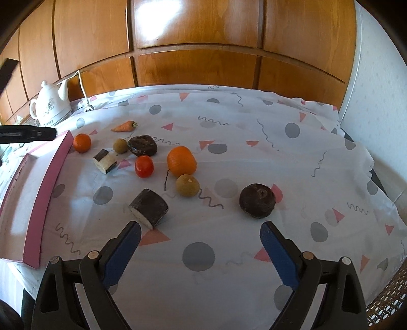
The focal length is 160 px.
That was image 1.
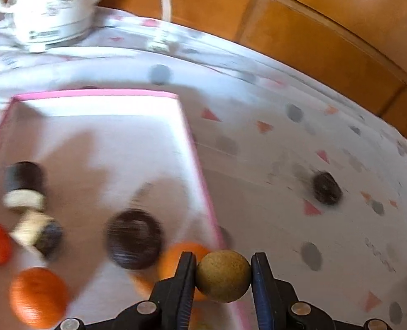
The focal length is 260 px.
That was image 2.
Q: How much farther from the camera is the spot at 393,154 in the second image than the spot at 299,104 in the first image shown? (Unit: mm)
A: 56mm.
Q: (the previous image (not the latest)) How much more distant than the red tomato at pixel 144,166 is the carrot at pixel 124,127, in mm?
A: 88mm.
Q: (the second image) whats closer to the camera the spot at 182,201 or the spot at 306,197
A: The spot at 182,201.
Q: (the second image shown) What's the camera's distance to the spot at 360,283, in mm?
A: 218mm.
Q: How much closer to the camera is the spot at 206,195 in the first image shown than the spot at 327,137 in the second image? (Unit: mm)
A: 206mm.
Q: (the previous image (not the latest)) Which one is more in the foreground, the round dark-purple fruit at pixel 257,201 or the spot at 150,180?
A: The round dark-purple fruit at pixel 257,201.
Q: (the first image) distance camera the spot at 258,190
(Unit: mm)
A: 168mm.
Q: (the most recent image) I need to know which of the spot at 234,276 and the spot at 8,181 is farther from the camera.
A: The spot at 8,181.
